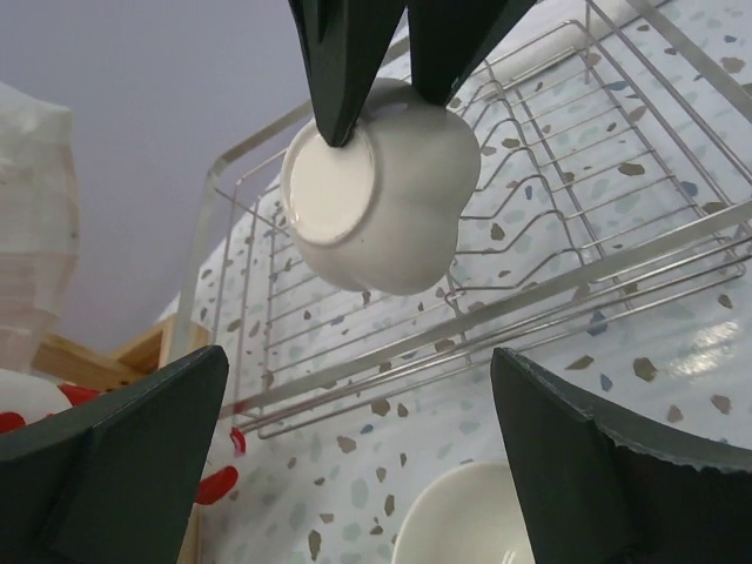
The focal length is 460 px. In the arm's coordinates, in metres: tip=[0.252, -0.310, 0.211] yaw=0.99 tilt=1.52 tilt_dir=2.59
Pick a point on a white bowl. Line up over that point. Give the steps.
White bowl: pixel (374, 206)
Where the gripper would land: (537, 493)
Error right in the picture ≈ 0.012 m (measured in the arm's xy plane; from this camera angle, the point appears left of the landing spot)
Error up in the picture ≈ 0.058 m
Picture right, in the arm's axes = (cos(yaw), sin(yaw)) = (cos(0.99), sin(0.99)) = (0.549, 0.836)
Picture up, in the arm's axes = (-sin(yaw), cos(yaw)) = (-0.836, 0.549)
Move = error right × picture right + error up × picture up = 0.012 × (0.549, 0.836) + 0.058 × (-0.836, 0.549) = (-0.042, 0.042) m
Goal = tip + move = (0.252, -0.310) + (-0.042, 0.042) = (0.210, -0.268) m
Length of the move = √((-0.042)² + 0.042²) = 0.059 m
Already lined up (within 0.02 m)? 0.059 ≥ 0.02, so no
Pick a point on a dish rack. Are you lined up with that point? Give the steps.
Dish rack: pixel (599, 220)
Where the gripper would land: (537, 493)
Error right in the picture ≈ 0.092 m
Error up in the picture ≈ 0.185 m
Picture right, in the arm's axes = (cos(yaw), sin(yaw)) = (cos(0.99), sin(0.99)) = (0.549, 0.836)
Picture up, in the arm's axes = (-sin(yaw), cos(yaw)) = (-0.836, 0.549)
Move = error right × picture right + error up × picture up = 0.092 × (0.549, 0.836) + 0.185 × (-0.836, 0.549) = (-0.104, 0.178) m
Goal = tip + move = (0.252, -0.310) + (-0.104, 0.178) = (0.148, -0.132) m
Length of the move = √((-0.104)² + 0.178²) = 0.206 m
Lined up (within 0.02 m)? 0.206 ≥ 0.02, so no
